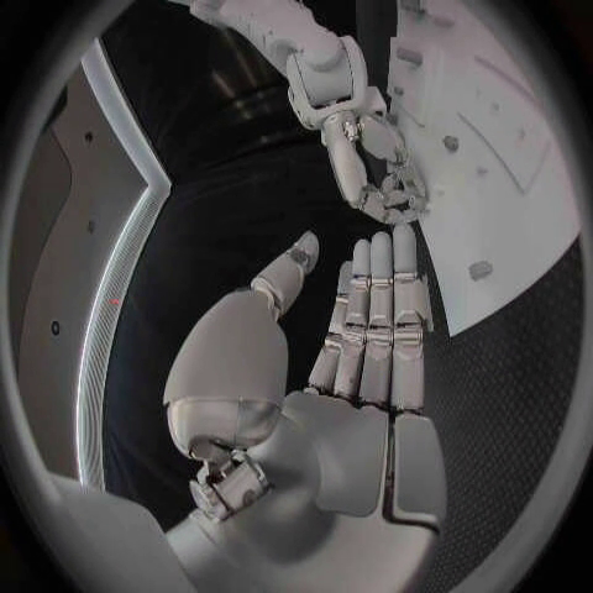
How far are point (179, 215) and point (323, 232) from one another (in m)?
1.14

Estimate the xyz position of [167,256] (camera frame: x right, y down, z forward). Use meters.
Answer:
(-0.907, -0.228, 0.935)

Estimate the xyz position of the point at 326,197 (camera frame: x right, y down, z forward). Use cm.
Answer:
(15.1, -45.6, 88.8)

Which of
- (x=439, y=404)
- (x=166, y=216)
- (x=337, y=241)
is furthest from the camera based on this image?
(x=166, y=216)

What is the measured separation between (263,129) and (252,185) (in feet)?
1.31

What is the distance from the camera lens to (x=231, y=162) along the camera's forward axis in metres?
1.21

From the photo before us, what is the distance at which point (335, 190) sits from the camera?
2.935 ft

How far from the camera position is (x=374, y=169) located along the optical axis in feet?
1.53

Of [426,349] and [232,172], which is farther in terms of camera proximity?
[232,172]

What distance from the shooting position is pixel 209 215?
1007 mm

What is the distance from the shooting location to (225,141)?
3.450ft

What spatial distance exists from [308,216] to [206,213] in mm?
726

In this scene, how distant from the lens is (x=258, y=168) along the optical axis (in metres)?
1.12

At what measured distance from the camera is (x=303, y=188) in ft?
3.10

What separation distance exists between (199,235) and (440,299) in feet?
3.86

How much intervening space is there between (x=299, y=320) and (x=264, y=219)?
54.2 cm

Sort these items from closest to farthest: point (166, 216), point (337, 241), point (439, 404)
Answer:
point (439, 404) < point (337, 241) < point (166, 216)

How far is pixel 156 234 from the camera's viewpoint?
107.1cm

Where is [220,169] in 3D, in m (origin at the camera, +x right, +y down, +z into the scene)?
(-0.700, -0.905, 1.235)

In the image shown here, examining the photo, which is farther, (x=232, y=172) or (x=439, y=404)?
(x=232, y=172)

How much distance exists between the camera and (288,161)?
1.10 m

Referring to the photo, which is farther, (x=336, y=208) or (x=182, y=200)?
(x=182, y=200)

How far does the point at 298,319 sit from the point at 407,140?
0.53 meters
